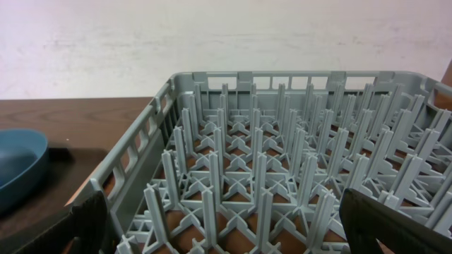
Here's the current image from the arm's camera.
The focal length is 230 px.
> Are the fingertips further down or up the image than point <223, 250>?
Up
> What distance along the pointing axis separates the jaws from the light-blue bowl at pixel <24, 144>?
10.4 inches
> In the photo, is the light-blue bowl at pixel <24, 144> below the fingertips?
No
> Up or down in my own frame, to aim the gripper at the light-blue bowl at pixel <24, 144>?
Down
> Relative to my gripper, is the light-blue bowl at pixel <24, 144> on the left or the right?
Left
